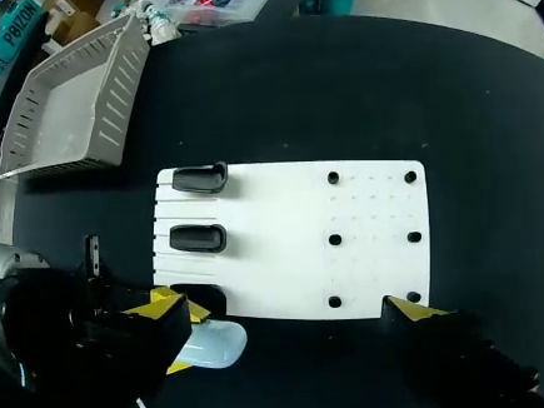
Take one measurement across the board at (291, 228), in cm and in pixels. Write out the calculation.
True span ≈ 16.1 cm
Edge pixels: (291, 162), (291, 319)
Span in the image = 319 - 162 = 157 px
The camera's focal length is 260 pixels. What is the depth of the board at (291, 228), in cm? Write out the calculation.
Depth = focal length × true span / span in the image = 260 × 16.1 / 157 = 26.7 cm
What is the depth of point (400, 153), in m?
0.27
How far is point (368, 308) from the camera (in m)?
0.24
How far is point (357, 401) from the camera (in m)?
0.23
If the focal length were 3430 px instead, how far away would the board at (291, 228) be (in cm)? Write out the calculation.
Depth = focal length × true span / span in the image = 3430 × 16.1 / 157 = 351.7 cm
